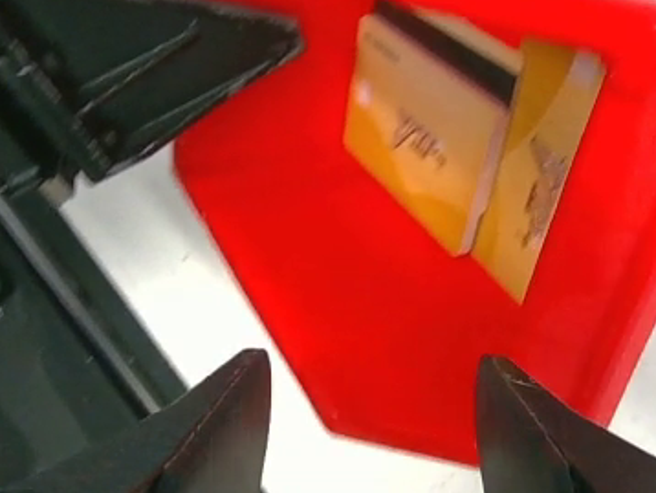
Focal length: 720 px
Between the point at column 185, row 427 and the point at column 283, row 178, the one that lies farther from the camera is the point at column 283, row 178.
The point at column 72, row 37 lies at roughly 23 centimeters from the camera.
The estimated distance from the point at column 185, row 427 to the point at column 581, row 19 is 9 centimeters.
